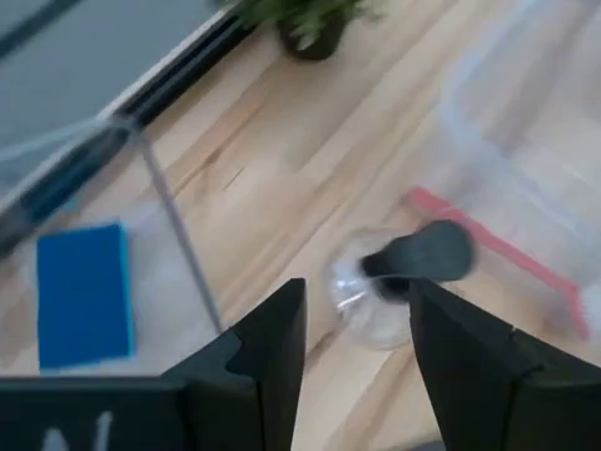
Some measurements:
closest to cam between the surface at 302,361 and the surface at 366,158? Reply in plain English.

In the depth comparison of the surface at 302,361 and the surface at 366,158, the closer one is the surface at 302,361.

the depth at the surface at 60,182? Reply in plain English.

The surface at 60,182 is at a depth of 34.5 centimeters.

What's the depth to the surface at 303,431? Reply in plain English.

Relative to the camera, the surface at 303,431 sits at a depth of 31.3 centimeters.

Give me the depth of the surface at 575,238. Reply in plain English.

By my estimate, the surface at 575,238 is 20.9 centimeters from the camera.

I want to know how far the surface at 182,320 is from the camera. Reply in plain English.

From the viewpoint of this photo, the surface at 182,320 is 33.1 centimeters away.

